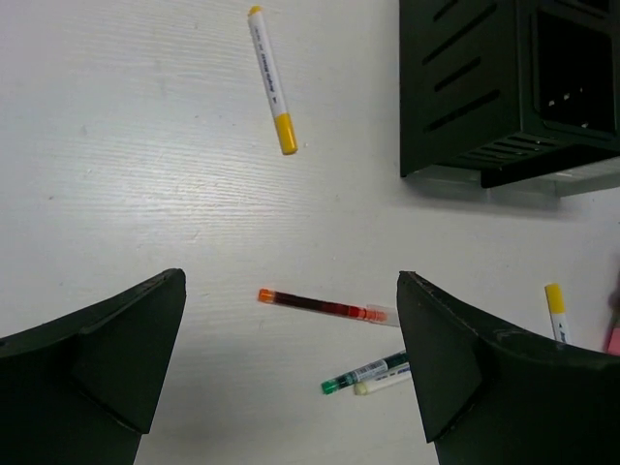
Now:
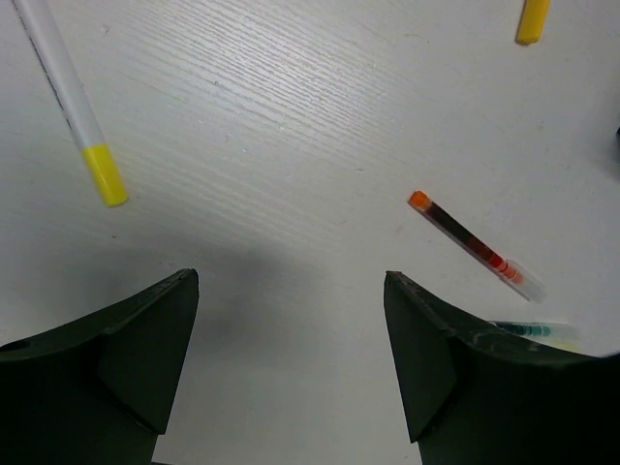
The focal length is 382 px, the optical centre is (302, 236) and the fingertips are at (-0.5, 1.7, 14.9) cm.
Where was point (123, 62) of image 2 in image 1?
out of view
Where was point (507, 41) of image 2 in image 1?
[276, 155]
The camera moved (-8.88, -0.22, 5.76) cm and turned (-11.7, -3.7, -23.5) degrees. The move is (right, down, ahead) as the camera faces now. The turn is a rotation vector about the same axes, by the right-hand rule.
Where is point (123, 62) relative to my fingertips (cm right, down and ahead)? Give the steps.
In image 1: out of view, so can't triangulate
Estimated depth ≈ 18.7 cm
Right of the camera ≈ -8.9 cm
Down from the camera ≈ -8.6 cm
From the fingertips = (right, down, depth) − fingertips = (-8.9, -8.6, 18.7) − (-0.5, 1.7, 14.9) = (-8.4, -10.3, 3.8) cm
Would the fingertips close on that exact spot? no
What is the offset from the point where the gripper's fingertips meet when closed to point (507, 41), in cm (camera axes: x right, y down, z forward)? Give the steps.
In image 1: (276, 155)
Lens distortion: small
Corrected for the turn = (276, 155) rotated by (11.7, 3.7, 23.5) degrees = (353, 72)
Shift in x = 353 − 507 = -154 px
Pixels from centre = 353 − 302 = 51 px
Depth = (focal length × move right − pixels from centre × move ahead) ÷ shift = (382 × (-8.88) − 51 × 5.76) ÷ (-154) = (-3392.16 − 293.76) ÷ (-154) = -3685.92 ÷ (-154) = 23.9 cm
Right of the camera ≈ 13.0 cm
Down from the camera ≈ -12.4 cm
From the fingertips = (right, down, depth) − fingertips = (13.0, -12.4, 23.9) − (-0.5, 1.7, 14.9) = (13.5, -14.1, 9.0) cm
Would the fingertips close on that exact spot? no
